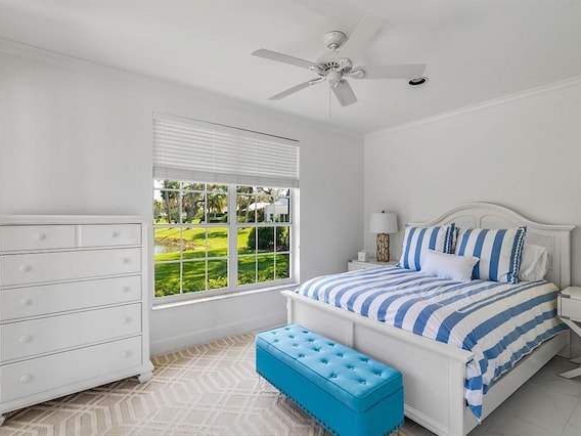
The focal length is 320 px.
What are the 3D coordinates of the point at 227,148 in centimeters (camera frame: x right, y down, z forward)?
(-69, -76, 352)

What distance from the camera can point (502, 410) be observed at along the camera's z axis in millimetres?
2190

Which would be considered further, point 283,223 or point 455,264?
point 283,223

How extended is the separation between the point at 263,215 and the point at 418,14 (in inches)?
102

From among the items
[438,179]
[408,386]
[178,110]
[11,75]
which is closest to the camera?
[408,386]

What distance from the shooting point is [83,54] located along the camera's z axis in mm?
2564

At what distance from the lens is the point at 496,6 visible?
6.36 ft

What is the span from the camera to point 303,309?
112 inches

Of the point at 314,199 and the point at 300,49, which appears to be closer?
the point at 300,49

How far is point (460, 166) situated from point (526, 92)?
0.94 meters

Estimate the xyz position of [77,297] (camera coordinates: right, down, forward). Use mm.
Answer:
(-1519, 564, 2291)

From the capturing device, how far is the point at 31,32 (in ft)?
7.42

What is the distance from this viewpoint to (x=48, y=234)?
7.20ft

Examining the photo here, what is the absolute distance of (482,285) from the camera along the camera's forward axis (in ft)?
8.86

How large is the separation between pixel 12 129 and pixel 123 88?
89 centimetres

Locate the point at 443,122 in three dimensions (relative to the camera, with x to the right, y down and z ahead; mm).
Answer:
(1878, -1175, 3929)

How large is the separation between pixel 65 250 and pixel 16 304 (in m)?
0.42

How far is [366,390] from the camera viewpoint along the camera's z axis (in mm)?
1669

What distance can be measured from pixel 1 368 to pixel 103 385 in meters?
0.72

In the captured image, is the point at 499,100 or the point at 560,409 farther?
the point at 499,100

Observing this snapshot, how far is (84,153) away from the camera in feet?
8.84

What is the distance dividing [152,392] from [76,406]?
495 mm

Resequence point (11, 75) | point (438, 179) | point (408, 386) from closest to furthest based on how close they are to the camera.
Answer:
point (408, 386), point (11, 75), point (438, 179)
